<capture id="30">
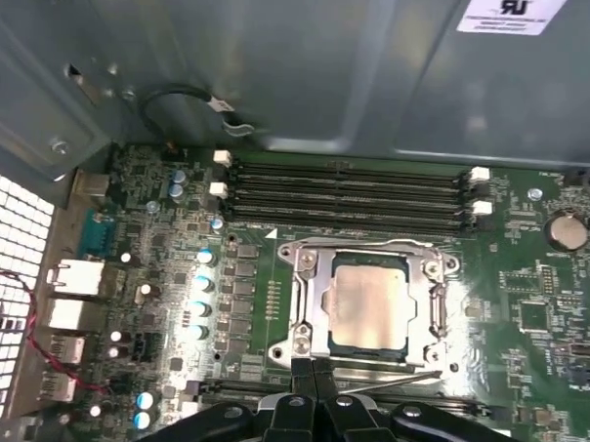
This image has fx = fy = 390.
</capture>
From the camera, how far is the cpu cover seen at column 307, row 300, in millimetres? Around 210 millimetres
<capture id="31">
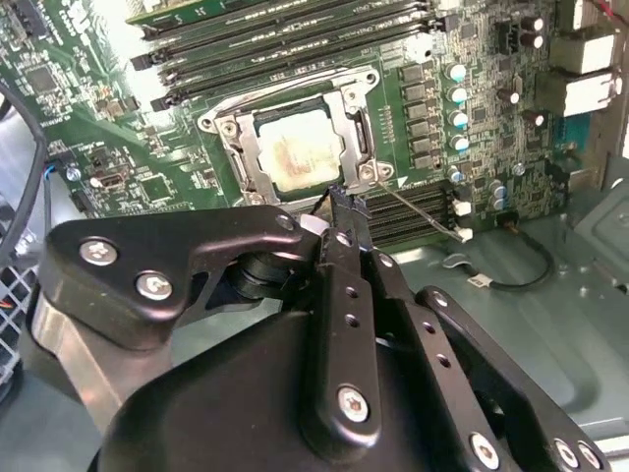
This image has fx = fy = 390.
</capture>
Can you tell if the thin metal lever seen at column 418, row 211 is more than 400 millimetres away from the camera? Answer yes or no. No
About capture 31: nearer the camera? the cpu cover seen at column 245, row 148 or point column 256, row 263 Point column 256, row 263
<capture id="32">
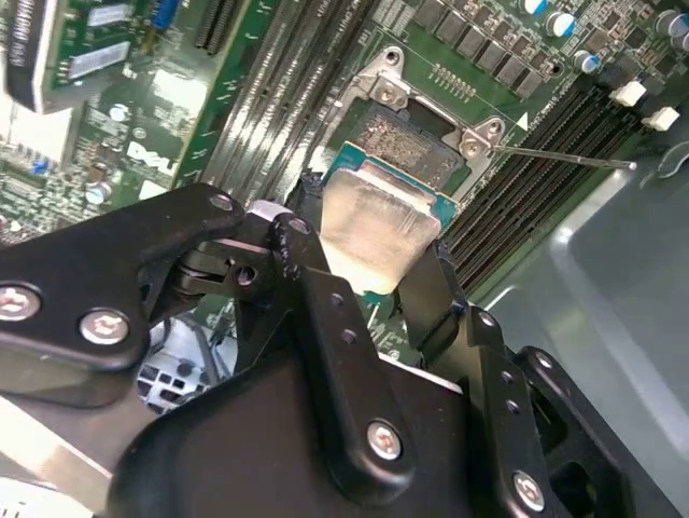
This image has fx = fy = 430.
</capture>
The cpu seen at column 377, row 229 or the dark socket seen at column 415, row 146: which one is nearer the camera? The cpu
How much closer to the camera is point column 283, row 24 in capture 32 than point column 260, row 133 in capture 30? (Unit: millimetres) 63 millimetres
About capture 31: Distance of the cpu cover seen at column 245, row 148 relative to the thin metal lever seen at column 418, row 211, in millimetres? Around 116 millimetres
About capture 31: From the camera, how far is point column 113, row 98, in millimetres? Around 210 millimetres
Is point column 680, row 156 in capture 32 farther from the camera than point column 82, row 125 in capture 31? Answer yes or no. No
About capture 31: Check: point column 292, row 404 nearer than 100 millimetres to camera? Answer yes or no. Yes
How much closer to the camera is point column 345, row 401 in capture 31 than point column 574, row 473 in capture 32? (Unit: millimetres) 29 millimetres
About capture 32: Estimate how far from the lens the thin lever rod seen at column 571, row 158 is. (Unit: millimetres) Around 193 millimetres
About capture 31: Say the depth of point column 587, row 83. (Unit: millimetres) Around 189 millimetres
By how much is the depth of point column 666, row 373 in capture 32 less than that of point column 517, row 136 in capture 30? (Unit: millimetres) 62 millimetres
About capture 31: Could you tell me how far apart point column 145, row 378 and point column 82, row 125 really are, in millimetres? Around 200 millimetres
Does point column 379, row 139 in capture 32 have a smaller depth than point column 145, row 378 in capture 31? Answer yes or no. No
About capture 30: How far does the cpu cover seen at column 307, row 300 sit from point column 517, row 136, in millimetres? Around 143 millimetres
